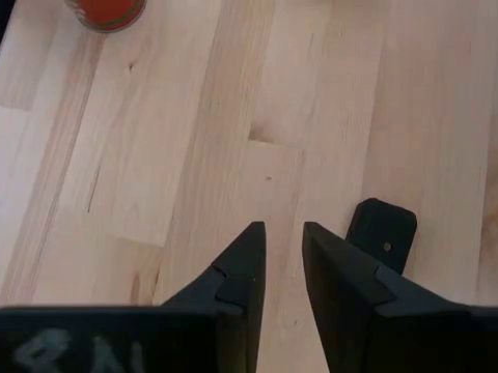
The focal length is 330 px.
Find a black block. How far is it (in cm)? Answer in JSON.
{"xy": [385, 235], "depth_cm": 23.4}
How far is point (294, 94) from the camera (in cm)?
27.6
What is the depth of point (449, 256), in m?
0.253
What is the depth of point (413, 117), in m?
0.270
